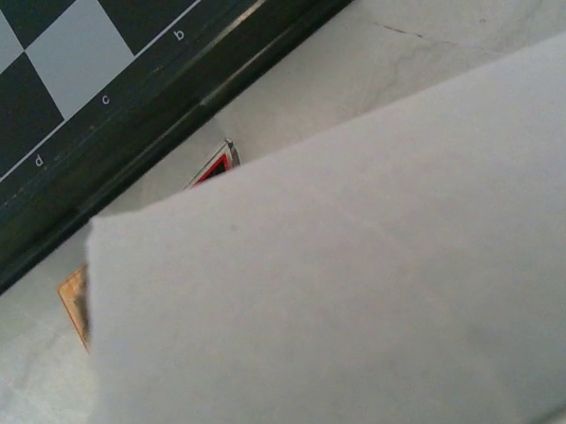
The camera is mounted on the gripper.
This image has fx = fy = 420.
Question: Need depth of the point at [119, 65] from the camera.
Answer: Looks like 6.6 inches.

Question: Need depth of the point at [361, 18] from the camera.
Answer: Looks like 7.2 inches.

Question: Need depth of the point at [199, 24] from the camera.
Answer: Looks like 6.2 inches.

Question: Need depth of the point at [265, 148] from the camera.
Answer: Looks like 7.5 inches.

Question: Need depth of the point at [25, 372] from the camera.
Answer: Looks like 8.6 inches.

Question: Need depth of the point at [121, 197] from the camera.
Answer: Looks like 8.3 inches.

